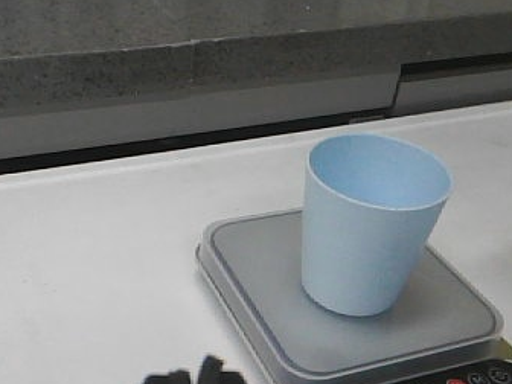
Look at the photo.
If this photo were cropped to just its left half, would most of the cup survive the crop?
no
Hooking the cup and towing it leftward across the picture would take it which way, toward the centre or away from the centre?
toward the centre
